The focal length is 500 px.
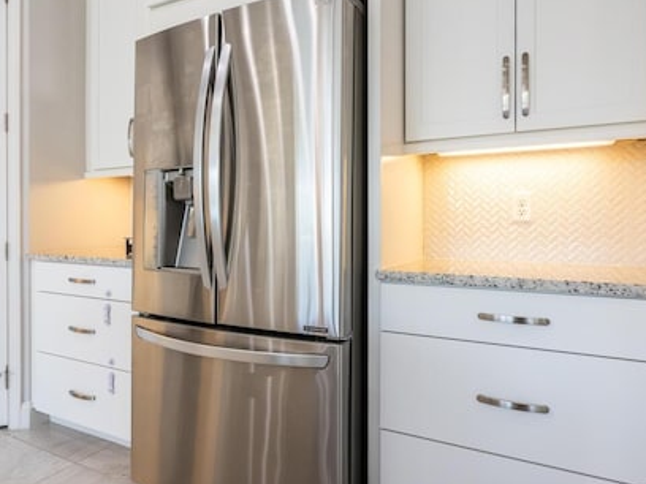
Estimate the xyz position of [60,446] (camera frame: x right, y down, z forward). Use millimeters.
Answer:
(-1280, 1004, 2261)

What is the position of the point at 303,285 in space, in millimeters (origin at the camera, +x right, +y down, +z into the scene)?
(-67, 133, 1516)

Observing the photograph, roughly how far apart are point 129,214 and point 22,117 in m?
0.84

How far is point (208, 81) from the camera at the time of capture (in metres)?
1.61

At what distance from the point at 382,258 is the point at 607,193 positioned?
0.89 metres

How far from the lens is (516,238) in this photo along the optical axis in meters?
2.05

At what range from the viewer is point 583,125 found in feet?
5.49

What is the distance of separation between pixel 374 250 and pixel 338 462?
0.65m

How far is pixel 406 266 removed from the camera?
71.2 inches

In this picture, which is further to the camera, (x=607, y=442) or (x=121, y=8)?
(x=121, y=8)

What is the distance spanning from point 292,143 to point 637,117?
102 centimetres

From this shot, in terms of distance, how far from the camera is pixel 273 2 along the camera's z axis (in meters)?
1.54

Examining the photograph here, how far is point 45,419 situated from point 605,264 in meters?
2.71

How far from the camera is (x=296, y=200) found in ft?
4.99

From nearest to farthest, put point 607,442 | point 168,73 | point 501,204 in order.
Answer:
point 607,442 → point 168,73 → point 501,204

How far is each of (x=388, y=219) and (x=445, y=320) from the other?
1.24 feet

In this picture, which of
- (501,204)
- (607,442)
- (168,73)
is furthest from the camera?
(501,204)

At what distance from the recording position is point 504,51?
68.1 inches

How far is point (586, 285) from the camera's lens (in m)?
1.39

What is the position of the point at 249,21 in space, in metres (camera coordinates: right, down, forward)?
(-0.24, -0.71, 1.58)

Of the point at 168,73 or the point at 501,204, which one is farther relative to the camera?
the point at 501,204

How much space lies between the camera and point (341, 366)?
1.50 metres

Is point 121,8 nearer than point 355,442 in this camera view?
No
